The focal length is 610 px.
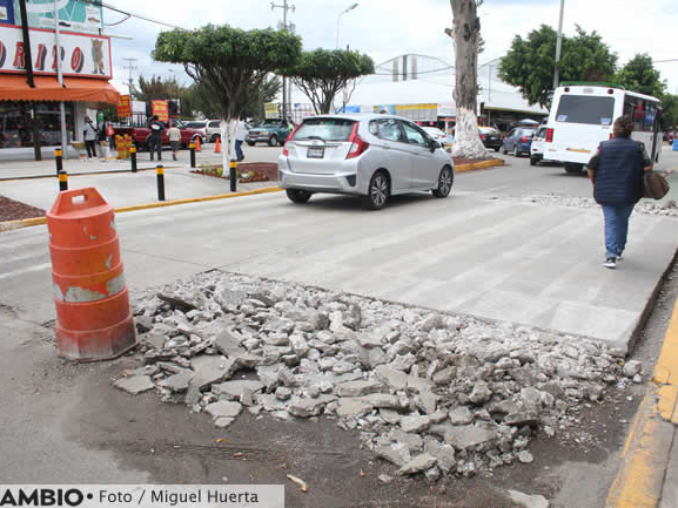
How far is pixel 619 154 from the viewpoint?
695 cm

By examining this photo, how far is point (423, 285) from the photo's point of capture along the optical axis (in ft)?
20.4

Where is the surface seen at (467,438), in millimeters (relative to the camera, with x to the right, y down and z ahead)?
(703, 1012, 3315)

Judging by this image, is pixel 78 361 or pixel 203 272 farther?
pixel 203 272

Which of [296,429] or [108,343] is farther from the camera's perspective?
[108,343]

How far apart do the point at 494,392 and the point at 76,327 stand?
2914mm

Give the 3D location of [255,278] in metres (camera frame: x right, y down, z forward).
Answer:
(-0.88, 0.26, 6.41)

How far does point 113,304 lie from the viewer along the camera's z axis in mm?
4426

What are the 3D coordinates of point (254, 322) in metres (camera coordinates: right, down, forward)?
(-0.69, 0.55, 4.93)

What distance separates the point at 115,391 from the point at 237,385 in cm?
81

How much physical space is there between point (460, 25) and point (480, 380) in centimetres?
2308

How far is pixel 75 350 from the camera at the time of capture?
439cm

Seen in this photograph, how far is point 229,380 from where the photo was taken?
162 inches

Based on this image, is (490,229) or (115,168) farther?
(115,168)

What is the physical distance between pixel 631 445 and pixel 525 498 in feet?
2.56

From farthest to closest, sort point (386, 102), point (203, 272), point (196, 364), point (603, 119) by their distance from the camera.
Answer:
point (386, 102) > point (603, 119) > point (203, 272) > point (196, 364)

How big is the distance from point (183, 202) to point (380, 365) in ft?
31.3

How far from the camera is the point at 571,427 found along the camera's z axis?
3.62 meters

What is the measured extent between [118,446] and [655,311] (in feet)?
16.4

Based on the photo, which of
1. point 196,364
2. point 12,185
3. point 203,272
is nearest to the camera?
point 196,364

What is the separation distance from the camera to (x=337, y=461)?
10.6 feet

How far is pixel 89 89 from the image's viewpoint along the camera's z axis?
2385 cm

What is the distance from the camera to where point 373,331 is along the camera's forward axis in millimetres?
4777
